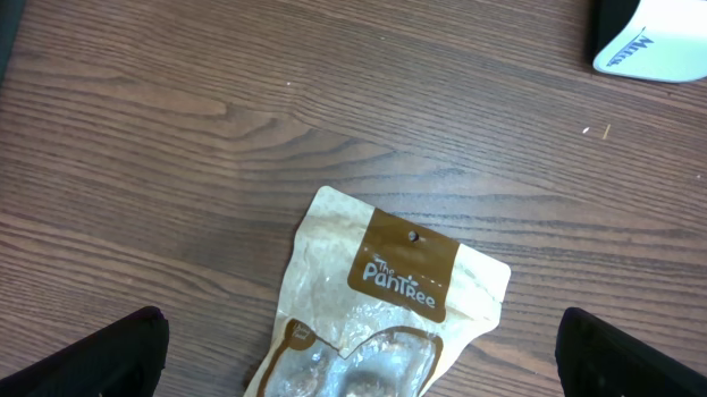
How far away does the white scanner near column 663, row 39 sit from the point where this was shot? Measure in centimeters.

roughly 24 cm

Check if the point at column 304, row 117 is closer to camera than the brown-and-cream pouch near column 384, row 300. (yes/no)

no

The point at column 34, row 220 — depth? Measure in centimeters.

roughly 28 cm

